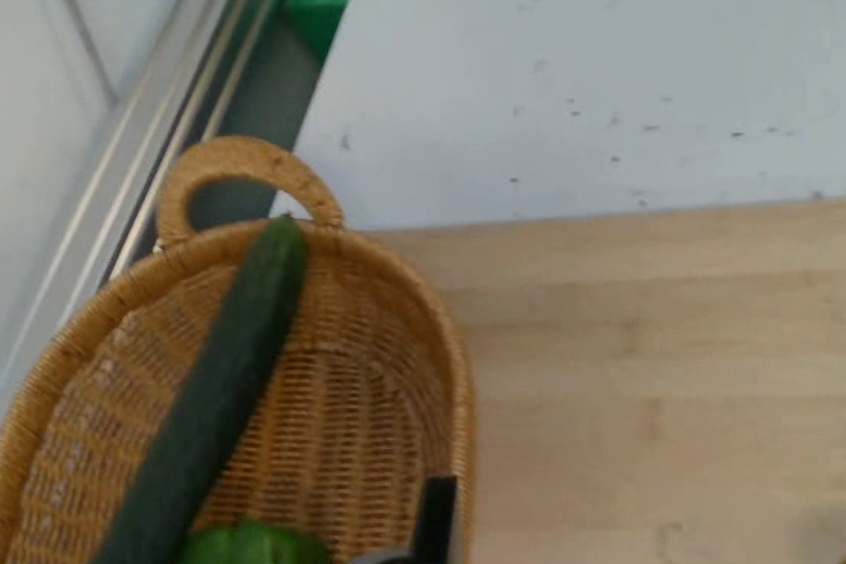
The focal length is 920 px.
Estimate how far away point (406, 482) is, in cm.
49.8
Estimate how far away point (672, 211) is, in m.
0.544
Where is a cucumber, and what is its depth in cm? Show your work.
Location: (216, 402)
Endpoints: (143, 461), (205, 495)
Size in pixels = sqrt((205 - 143)**2 + (495 - 461)**2) = 71 px
Actual size ~ 3.2 cm
Distance from the camera = focal length * actual size / size in pixels = 920 * 3.2 / 71 = 41.5 cm
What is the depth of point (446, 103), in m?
0.640
